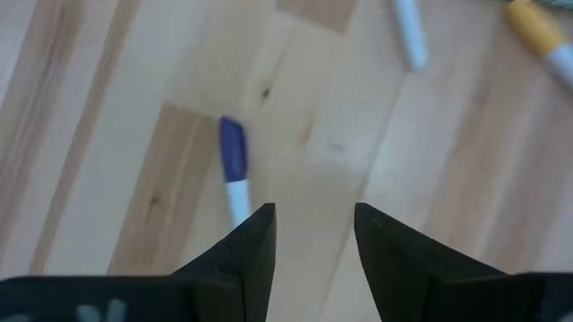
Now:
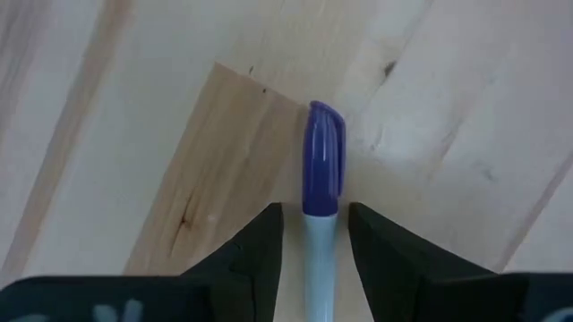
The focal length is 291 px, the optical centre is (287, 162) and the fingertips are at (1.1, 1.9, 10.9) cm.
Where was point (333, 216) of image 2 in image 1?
[242, 181]
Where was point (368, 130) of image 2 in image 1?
[259, 133]
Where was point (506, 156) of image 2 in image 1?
[343, 136]
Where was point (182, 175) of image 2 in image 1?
[150, 173]
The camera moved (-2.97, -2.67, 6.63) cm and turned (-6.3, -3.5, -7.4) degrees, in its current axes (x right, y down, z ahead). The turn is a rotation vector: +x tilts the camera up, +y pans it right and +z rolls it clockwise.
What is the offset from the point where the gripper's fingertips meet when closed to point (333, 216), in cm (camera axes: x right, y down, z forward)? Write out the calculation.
Match in image 1: (242, 181)
Lens distortion: small
Corrected for the turn = (242, 181) rotated by (6.3, 3.5, 7.4) degrees = (260, 144)
Shift in x = 260 - 333 = -73 px
Pixels from centre = 260 - 287 = -27 px
Depth = (focal length · move right - pixels from centre · move ahead) / shift = (291 · (-2.97) - (-27) · 6.63) / (-73) = (-864.27 - (-179.01)) / (-73) = -685.26 / (-73) = 9.4 cm
Right of the camera = (x - centre x) · depth / focal length = (333 - 287) · 9.4 / 291 = 1.5 cm
Down from the camera = (y - centre y) · depth / focal length = (216 - 162) · 9.4 / 291 = 1.7 cm
From the fingertips = (right, down, depth) - fingertips = (1.5, 1.7, 9.4) - (1.1, 1.9, 10.9) = (0.4, -0.2, -1.5) cm
Between the fingers? yes
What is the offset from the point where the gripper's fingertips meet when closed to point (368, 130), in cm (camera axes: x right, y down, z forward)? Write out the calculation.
Match in image 1: (259, 133)
Lens distortion: small
Corrected for the turn = (259, 133) rotated by (6.3, 3.5, 7.4) degrees = (283, 98)
Shift in x = 283 - 368 = -85 px
Pixels from centre = 283 - 287 = -4 px
Depth = (focal length · move right - pixels from centre · move ahead) / shift = (291 · (-2.97) - (-4) · 6.63) / (-85) = (-864.27 - (-26.52)) / (-85) = -837.75 / (-85) = 9.9 cm
Right of the camera = (x - centre x) · depth / focal length = (368 - 287) · 9.9 / 291 = 2.8 cm
Down from the camera = (y - centre y) · depth / focal length = (130 - 162) · 9.9 / 291 = -1.1 cm
From the fingertips = (right, down, depth) - fingertips = (2.8, -1.1, 9.9) - (1.1, 1.9, 10.9) = (1.7, -3.0, -1.0) cm
Between the fingers? no
